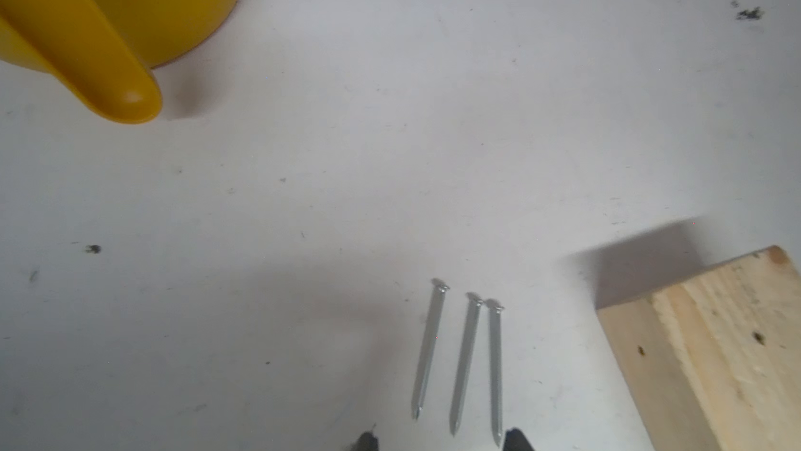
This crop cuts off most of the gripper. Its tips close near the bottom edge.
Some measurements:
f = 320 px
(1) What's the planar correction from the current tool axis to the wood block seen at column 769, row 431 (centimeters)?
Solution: right: 12.8 cm, down: 2.4 cm
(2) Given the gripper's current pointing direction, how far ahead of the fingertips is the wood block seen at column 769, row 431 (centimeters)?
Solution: around 2.2 cm
